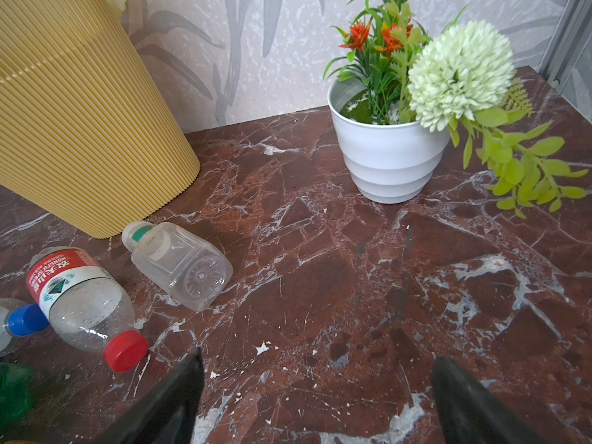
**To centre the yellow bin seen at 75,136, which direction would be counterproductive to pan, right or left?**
right

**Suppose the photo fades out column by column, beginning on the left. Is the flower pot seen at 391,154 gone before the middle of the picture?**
no

